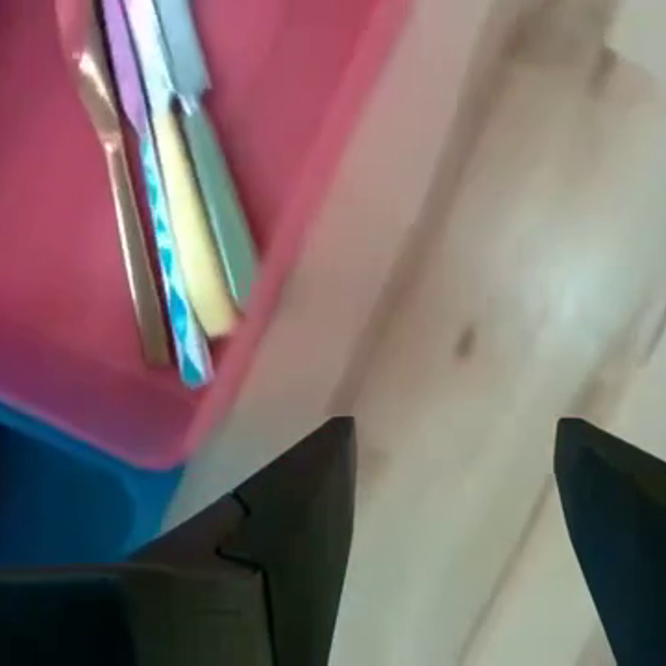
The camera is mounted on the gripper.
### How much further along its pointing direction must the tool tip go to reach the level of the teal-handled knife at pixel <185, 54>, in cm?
21.3 centimetres

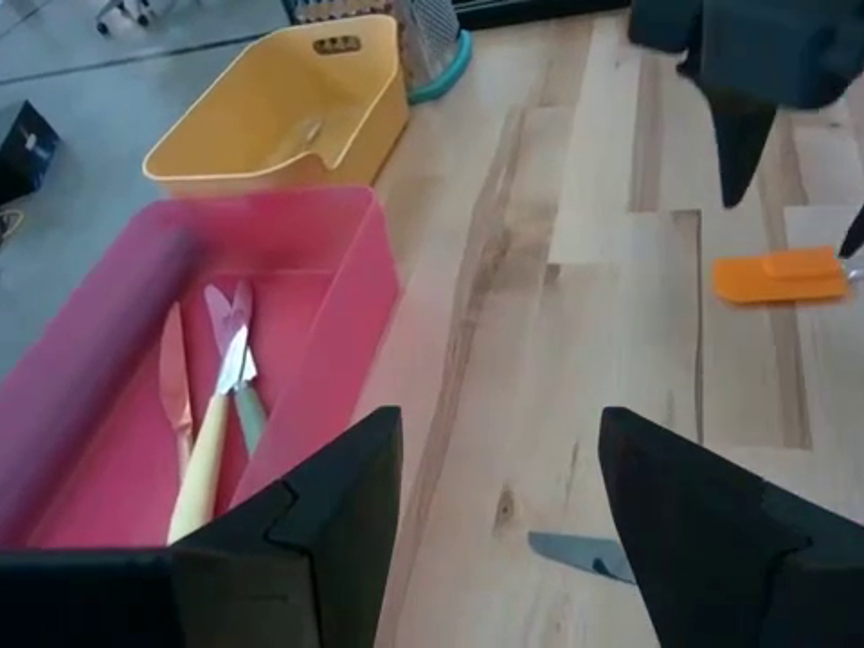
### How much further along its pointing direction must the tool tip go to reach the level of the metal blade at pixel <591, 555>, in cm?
10.0 centimetres

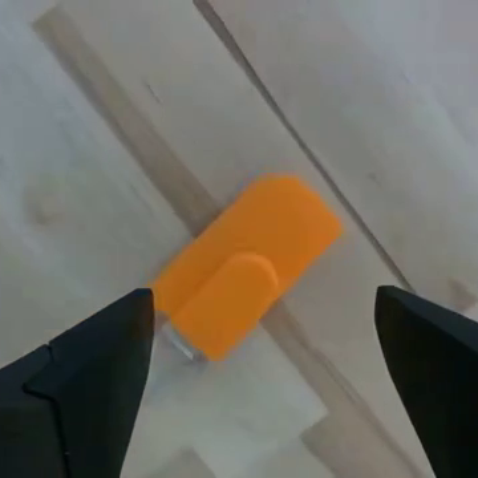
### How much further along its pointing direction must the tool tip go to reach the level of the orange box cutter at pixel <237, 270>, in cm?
2.5 centimetres

